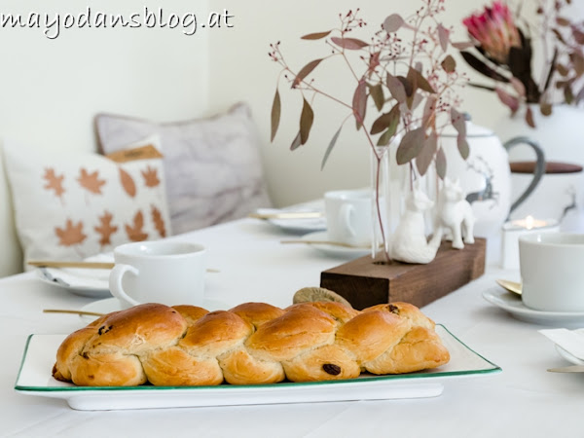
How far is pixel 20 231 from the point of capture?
2.04m

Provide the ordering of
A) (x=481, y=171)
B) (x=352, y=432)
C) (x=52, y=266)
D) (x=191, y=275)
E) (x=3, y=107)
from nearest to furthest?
(x=352, y=432) → (x=191, y=275) → (x=52, y=266) → (x=481, y=171) → (x=3, y=107)

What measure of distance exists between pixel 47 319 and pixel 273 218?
24.8 inches

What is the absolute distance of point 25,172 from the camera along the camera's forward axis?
79.8 inches

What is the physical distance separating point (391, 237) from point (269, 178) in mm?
1787

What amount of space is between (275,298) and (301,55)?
163cm

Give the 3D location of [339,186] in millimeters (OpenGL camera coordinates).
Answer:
(148, 103, -2586)

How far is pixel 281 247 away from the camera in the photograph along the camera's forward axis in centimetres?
133

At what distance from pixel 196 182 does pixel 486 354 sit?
1.72 metres

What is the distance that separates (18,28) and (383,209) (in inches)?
52.7

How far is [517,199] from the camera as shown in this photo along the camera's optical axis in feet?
4.85

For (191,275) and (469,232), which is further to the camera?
(469,232)

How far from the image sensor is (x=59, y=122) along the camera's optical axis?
7.38ft

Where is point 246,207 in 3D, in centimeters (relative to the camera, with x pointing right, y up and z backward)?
(-14, 3, -255)

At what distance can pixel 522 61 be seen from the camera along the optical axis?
166 centimetres

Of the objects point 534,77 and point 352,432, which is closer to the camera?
point 352,432

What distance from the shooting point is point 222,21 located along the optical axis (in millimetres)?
2754

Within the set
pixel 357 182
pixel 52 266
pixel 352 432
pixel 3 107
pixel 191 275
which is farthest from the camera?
pixel 357 182

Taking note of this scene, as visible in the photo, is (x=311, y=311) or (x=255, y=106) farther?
(x=255, y=106)

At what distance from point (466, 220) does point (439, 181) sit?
0.07m

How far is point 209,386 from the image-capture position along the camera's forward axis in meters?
0.60

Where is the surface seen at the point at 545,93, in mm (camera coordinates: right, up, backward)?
(537, 265, -1741)

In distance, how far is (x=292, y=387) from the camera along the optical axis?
2.00 feet
